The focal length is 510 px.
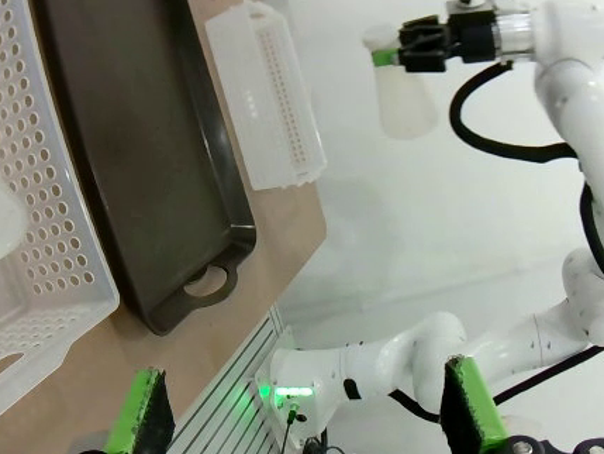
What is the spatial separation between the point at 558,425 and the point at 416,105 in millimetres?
1618

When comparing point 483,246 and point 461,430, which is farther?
point 483,246

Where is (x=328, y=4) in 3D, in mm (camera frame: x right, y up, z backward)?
(94, 751, -1616)

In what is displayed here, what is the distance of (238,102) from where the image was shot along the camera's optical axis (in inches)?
28.91

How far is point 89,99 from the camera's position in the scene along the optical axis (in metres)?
0.430

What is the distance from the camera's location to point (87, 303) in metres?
0.313

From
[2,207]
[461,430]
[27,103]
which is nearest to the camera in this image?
[461,430]

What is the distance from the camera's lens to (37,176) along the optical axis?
29.6 centimetres

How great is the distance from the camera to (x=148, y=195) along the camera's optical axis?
0.494 metres

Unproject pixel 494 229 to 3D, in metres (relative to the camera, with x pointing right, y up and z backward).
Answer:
(0.668, -0.008, -1.680)

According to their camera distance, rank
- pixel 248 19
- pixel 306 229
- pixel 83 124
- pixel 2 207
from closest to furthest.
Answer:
pixel 2 207, pixel 83 124, pixel 248 19, pixel 306 229

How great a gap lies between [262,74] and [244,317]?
343 mm

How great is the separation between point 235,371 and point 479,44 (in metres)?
0.700

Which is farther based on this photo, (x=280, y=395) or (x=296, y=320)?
(x=296, y=320)

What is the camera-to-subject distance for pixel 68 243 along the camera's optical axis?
0.306 m

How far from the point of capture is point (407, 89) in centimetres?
70.9

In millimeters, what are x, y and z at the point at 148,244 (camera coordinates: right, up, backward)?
(-149, -17, -480)

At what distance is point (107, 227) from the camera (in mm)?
404

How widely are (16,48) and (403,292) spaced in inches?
67.49

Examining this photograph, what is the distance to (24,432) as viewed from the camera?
11.36 inches

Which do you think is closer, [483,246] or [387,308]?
[483,246]

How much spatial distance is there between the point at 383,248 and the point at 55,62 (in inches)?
61.06

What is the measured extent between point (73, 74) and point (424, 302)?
1.629 metres
